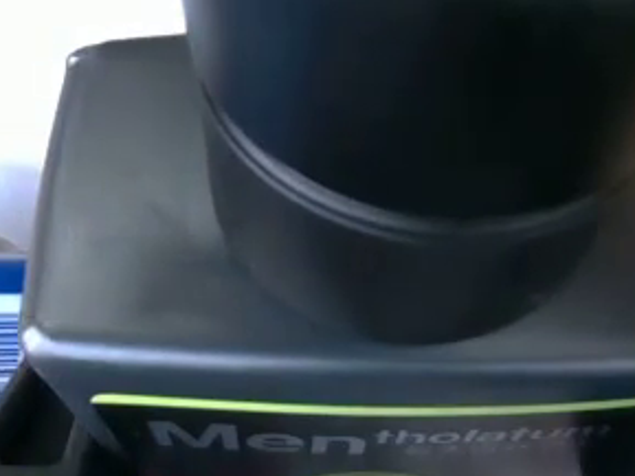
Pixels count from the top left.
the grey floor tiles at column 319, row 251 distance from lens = grey floor tiles not found
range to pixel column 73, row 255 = 2.6 inches
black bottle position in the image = column 372, row 325
